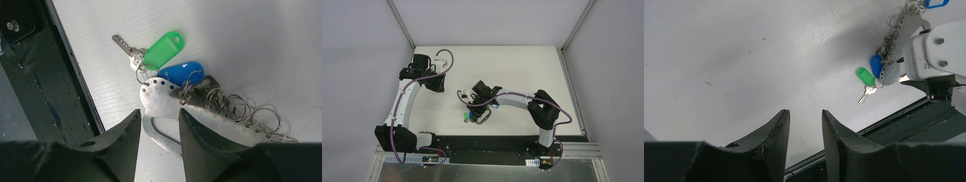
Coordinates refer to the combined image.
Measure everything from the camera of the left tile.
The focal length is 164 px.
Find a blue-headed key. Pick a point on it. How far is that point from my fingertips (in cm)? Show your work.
Where the fingertips would meet: pixel (159, 112), depth ≈ 14.9 cm
Blue-headed key: pixel (179, 71), depth ≈ 16.2 cm
Forward = object depth − fingertip depth = 16.2 − 14.9 = 1.3 cm
Right of the fingertips ≈ 1.9 cm
Down from the fingertips ≈ -3.8 cm
Straight-line distance = √(forward² + right² + down²) = √(1.3² + 1.9² + (-3.8)²) = 4.4 cm
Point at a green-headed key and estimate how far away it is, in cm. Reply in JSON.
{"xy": [166, 45], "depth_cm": 15.8}
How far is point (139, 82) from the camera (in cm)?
18.5
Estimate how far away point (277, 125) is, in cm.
14.9
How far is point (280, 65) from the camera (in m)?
0.136
